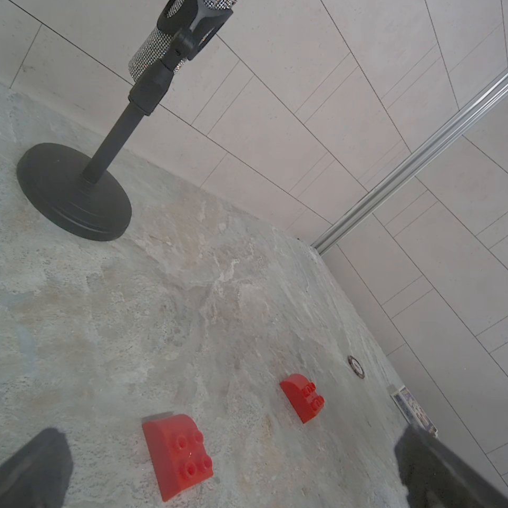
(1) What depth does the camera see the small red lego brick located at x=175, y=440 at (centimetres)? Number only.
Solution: 23.0
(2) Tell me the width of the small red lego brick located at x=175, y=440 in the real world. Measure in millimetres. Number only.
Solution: 33
